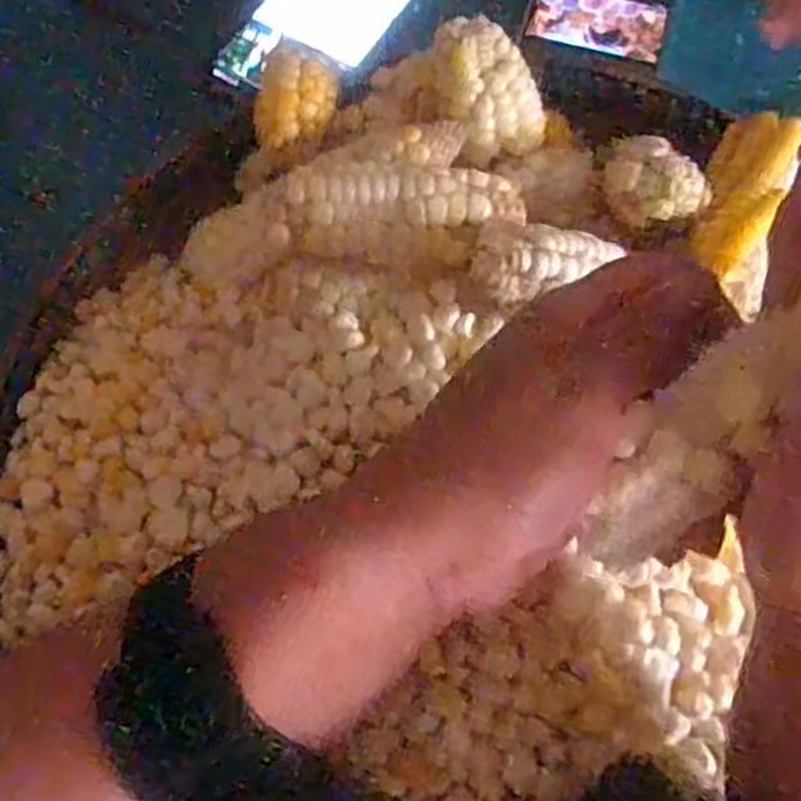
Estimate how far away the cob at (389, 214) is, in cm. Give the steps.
Endpoints: (280, 200), (525, 220)
Real size ≈ 9.3 cm
Size in pixels = √((525 - 280)² + (220 - 200)²) = 246 px
Focal length ≈ 860 px
Distance = focal length · real size / size in pixels = 860 · 9.3 / 246 = 32.5 cm
